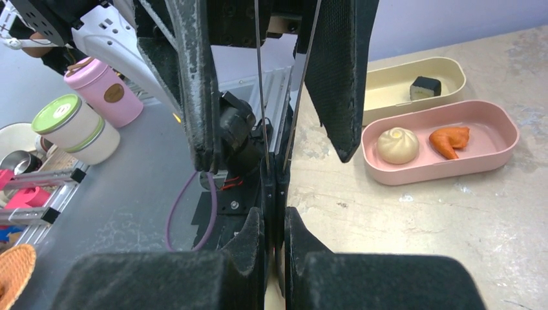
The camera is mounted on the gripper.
Looking through the camera, the spot at (247, 255) is about 7 cm away.
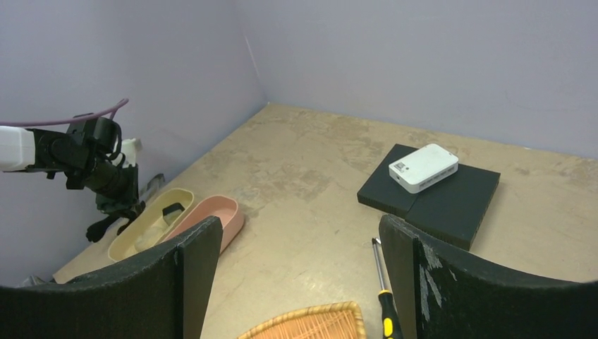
Looking through the camera, the spot at (547, 172) is about 52 cm away.
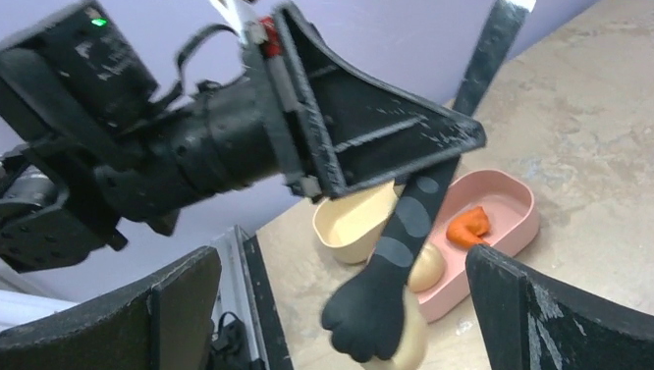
Looking through the camera, the spot at (158, 140) is about 23 cm away.
